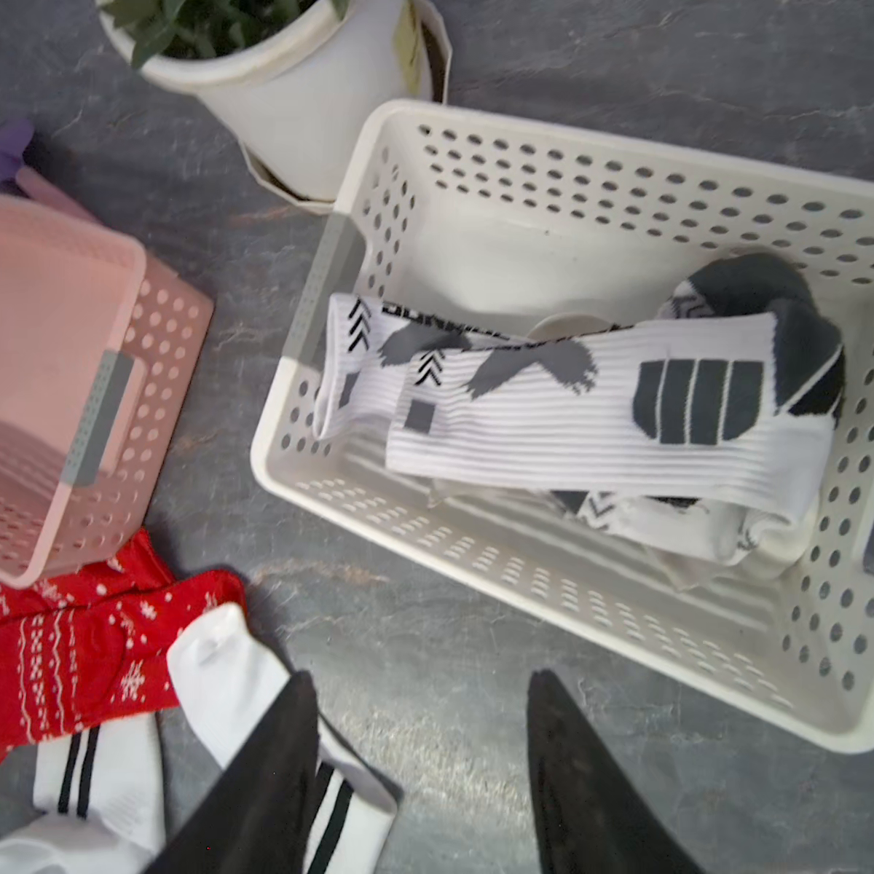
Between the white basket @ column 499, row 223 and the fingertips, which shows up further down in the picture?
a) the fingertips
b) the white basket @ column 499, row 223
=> a) the fingertips
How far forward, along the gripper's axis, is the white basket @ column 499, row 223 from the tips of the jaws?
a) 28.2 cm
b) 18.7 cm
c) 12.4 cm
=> a) 28.2 cm
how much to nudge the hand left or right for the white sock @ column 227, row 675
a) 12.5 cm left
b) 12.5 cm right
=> a) 12.5 cm left
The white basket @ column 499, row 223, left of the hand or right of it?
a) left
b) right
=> b) right
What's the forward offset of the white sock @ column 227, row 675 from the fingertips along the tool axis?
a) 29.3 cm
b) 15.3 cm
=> b) 15.3 cm
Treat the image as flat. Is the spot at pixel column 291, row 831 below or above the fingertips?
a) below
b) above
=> a) below
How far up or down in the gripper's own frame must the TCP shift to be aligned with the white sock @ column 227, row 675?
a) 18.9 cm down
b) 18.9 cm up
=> a) 18.9 cm down
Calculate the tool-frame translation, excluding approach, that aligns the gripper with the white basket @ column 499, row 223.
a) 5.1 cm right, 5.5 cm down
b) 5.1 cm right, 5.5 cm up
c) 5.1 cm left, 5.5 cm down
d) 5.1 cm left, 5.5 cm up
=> b) 5.1 cm right, 5.5 cm up
